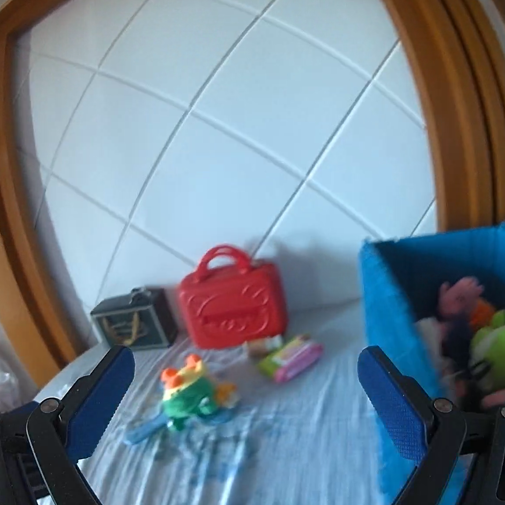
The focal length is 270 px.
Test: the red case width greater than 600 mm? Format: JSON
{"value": false}
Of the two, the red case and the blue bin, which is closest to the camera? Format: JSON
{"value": "blue bin"}
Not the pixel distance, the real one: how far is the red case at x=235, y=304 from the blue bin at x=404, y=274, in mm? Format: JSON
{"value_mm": 431}
